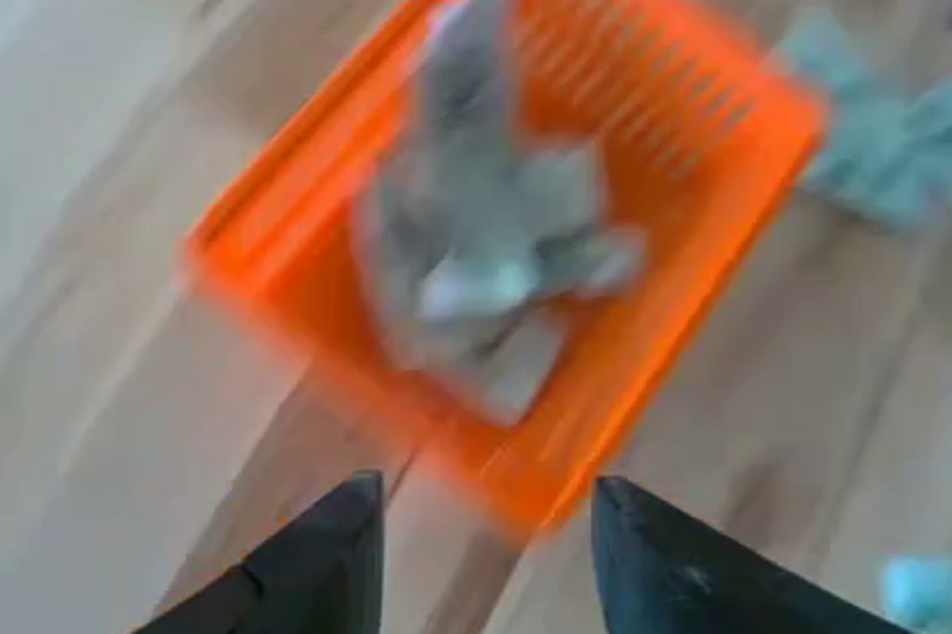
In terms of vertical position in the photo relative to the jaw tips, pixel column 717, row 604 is further down.
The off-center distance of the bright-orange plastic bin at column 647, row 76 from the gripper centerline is 58 mm right.
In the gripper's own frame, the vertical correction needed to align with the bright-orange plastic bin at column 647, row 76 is 68 mm up.
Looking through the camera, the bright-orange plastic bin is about 236 mm away.
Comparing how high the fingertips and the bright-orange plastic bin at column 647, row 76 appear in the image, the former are lower.
